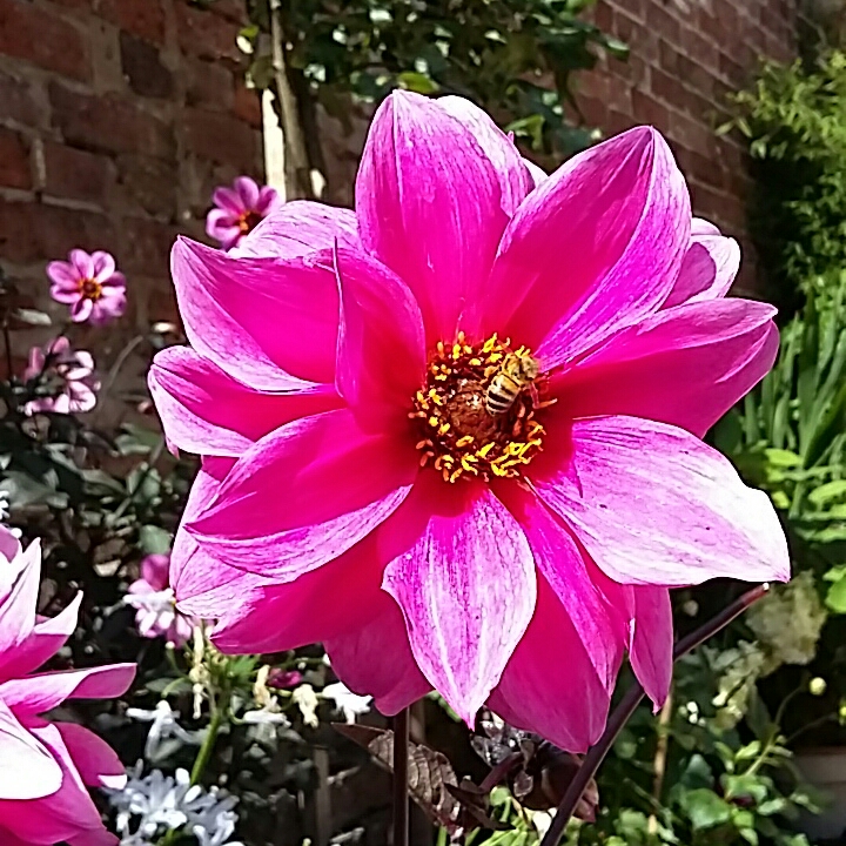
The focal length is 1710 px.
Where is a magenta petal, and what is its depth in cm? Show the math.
Pixel: (662, 507)
Endpoints: (561, 467), (789, 561)
Apparent span = √((789 − 561)² + (561 − 467)²) = 247 px
Physical span ≈ 4.4 cm
Depth = focal length × physical span ÷ apparent span = 1710 × 4.4 ÷ 247 = 30.5 cm
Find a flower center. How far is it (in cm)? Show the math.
Pixel: (479, 410)
Endpoints: (455, 481), (495, 334)
Apparent span = √((495 − 455)² + (481 − 334)²) = 152 px
Physical span ≈ 2.9 cm
Depth = focal length × physical span ÷ apparent span = 1710 × 2.9 ÷ 152 = 32.6 cm
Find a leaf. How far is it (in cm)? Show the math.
Pixel: (423, 778)
Endpoints: (333, 723), (496, 827)
Apparent span = √((496 − 333)² + (827 − 723)²) = 193 px
Physical span ≈ 4.3 cm
Depth = focal length × physical span ÷ apparent span = 1710 × 4.3 ÷ 193 = 38.1 cm
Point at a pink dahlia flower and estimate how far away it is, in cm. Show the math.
Pixel: (470, 421)
Endpoints: (188, 609), (733, 242)
Apparent span = √((733 − 188)² + (609 − 242)²) = 657 px
Physical span ≈ 12.0 cm
Depth = focal length × physical span ÷ apparent span = 1710 × 12.0 ÷ 657 = 31.2 cm
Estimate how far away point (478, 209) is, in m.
0.32
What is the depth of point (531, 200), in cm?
31.8
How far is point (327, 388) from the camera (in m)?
0.31
